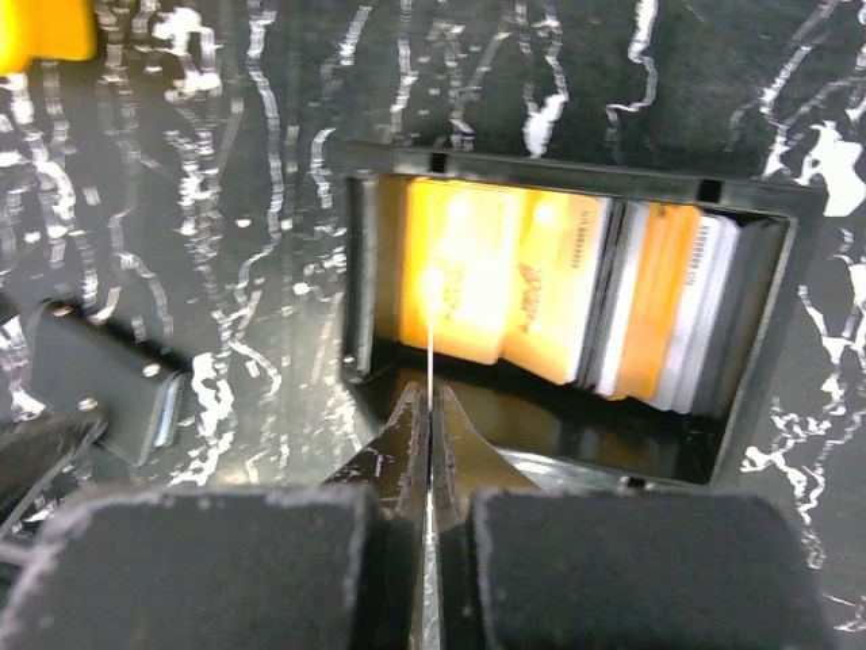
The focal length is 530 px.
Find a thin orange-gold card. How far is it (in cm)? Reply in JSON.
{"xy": [462, 224], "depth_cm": 25.6}
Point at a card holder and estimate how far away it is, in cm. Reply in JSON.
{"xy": [85, 366], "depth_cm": 34.8}
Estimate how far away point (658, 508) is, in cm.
3.4
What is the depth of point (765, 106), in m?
0.222
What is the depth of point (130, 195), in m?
0.308
